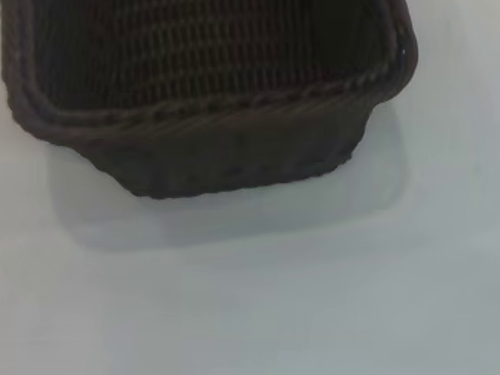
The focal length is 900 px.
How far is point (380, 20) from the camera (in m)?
0.463
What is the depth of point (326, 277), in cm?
50.0
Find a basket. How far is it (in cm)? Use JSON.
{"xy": [201, 66], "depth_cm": 55.9}
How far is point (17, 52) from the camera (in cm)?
43.4
